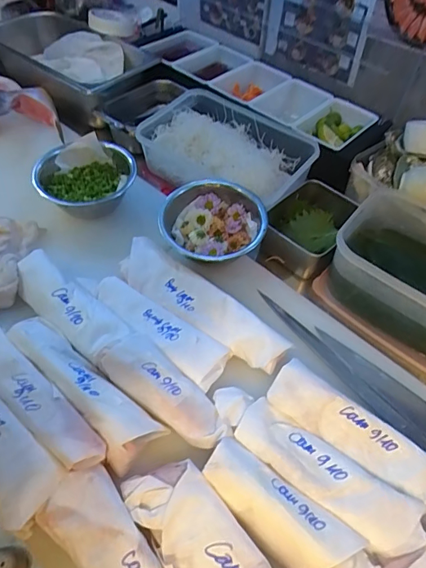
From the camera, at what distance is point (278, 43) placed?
0.80 meters

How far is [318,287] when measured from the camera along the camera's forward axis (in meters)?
0.60

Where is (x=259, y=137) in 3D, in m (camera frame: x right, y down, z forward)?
(0.075, -0.235, 0.696)

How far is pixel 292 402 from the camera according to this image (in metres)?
0.43

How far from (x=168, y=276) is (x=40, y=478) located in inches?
10.05

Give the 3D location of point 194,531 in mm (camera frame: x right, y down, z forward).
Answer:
(-15, 203, 355)

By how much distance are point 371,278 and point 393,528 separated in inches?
10.37

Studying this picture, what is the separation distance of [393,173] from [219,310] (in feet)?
1.10

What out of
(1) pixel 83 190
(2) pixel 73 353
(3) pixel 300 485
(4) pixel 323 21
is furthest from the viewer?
(4) pixel 323 21

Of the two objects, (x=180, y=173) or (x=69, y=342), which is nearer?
(x=69, y=342)

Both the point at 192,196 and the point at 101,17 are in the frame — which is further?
the point at 101,17

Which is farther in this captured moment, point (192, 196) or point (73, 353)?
point (192, 196)

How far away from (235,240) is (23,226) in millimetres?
285

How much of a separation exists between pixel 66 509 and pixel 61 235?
1.171ft

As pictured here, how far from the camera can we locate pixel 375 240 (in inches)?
23.79

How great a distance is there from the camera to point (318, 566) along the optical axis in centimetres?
34.7

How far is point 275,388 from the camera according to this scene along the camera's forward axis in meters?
0.44

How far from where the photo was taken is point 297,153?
681 millimetres

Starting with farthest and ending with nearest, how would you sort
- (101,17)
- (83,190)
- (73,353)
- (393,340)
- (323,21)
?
(101,17) > (323,21) > (83,190) > (393,340) > (73,353)

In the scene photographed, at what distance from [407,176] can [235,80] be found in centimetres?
39.5

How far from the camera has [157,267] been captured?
539mm

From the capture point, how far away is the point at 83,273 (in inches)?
21.50

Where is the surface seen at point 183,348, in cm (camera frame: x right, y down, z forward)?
(-3.3, 7.1, 47.6)
